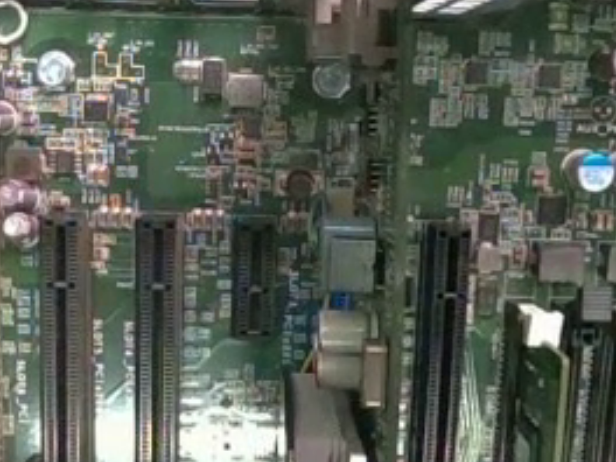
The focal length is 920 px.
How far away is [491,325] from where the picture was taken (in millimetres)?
204

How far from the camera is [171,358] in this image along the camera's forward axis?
203 millimetres

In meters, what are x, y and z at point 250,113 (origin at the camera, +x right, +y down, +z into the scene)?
(-0.012, -0.025, 0.197)

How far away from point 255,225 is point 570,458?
86mm

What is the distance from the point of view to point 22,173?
194 millimetres

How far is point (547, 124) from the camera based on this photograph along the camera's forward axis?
0.20m

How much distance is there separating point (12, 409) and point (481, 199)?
0.11 m

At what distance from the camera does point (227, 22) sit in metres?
0.19

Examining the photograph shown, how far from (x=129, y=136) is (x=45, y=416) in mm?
65

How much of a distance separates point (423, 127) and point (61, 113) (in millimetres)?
77

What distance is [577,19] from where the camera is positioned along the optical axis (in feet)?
0.65

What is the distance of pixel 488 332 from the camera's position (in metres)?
0.20

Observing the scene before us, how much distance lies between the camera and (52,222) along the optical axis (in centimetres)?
19.4

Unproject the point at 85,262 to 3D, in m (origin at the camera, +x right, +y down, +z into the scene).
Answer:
(-0.048, 0.007, 0.198)

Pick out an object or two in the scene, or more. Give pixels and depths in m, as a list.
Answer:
- motherboard (565, 92): 0.199 m
